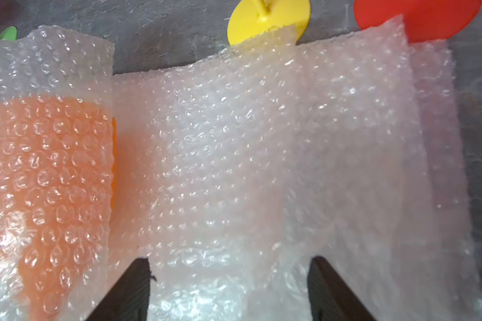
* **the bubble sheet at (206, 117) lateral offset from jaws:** 1.5 cm left
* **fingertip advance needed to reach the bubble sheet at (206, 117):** 12.3 cm
